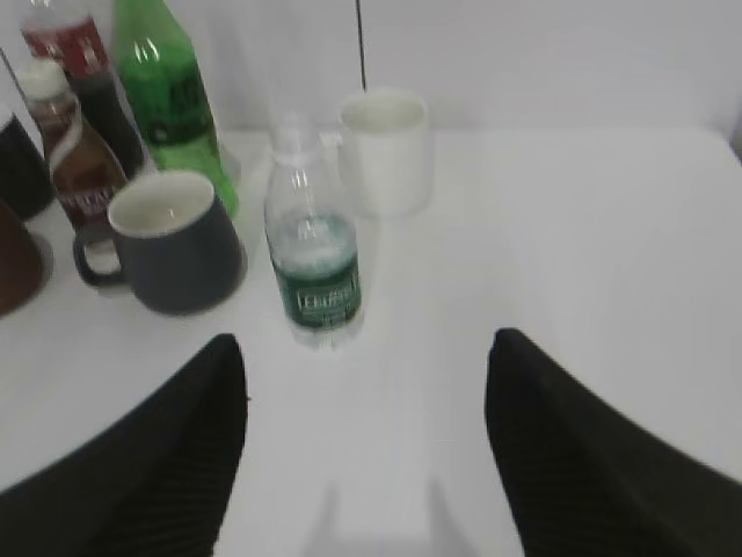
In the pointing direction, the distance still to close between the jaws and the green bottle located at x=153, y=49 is 35 cm.
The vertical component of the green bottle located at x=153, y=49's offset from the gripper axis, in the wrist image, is 4 cm up.
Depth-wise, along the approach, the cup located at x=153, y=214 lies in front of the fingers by 33 cm.
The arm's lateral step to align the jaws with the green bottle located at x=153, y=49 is 15 cm to the left.
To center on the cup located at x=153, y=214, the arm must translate left.
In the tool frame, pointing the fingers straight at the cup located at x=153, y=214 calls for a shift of 16 cm to the left and 8 cm down.
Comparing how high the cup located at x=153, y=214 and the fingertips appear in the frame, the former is higher.
